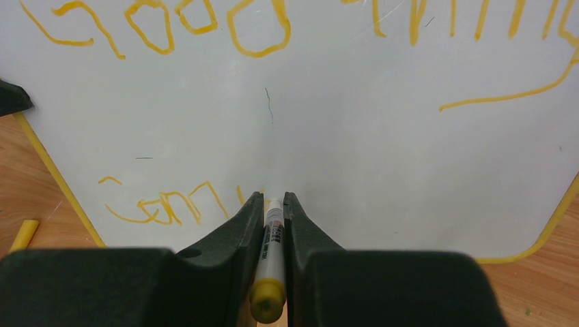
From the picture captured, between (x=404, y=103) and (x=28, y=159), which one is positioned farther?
(x=28, y=159)

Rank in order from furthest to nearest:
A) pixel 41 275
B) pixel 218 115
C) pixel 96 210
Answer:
1. pixel 96 210
2. pixel 218 115
3. pixel 41 275

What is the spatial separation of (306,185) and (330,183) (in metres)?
0.016

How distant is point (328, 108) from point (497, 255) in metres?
0.176

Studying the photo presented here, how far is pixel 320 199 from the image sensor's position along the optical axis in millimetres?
198

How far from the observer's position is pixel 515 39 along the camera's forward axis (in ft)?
0.445

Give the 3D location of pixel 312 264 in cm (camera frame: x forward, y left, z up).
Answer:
(3.6, -0.3, -1.3)

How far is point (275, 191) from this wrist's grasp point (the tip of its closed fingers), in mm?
48

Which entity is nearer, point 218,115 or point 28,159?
point 218,115

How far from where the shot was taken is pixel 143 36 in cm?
14.8

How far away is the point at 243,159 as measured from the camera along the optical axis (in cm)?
18.5

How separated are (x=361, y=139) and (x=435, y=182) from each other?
0.193ft

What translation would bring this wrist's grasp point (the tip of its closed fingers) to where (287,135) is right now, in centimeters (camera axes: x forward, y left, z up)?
(2.4, -0.6, 3.5)

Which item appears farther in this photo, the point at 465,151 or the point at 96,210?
the point at 96,210

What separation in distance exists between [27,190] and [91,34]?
0.859 feet

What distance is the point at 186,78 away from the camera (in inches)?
6.23

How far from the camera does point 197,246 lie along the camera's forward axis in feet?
0.270

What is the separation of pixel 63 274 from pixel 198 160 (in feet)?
0.520

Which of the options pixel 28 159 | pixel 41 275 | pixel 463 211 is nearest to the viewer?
pixel 41 275

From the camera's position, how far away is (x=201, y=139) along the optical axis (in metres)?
0.179

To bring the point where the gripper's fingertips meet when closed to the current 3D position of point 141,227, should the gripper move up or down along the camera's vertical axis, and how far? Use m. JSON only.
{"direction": "down", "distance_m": 0.032}

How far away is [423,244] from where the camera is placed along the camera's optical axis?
21.4cm

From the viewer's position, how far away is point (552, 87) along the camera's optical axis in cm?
14.7

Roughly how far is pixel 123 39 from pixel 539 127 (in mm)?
227

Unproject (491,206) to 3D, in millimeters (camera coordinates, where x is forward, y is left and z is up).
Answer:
(192, -135, -29)

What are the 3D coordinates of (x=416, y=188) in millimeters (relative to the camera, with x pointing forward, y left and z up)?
(187, -83, -17)

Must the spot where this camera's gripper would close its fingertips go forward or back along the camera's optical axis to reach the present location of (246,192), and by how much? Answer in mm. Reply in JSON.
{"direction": "forward", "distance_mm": 51}
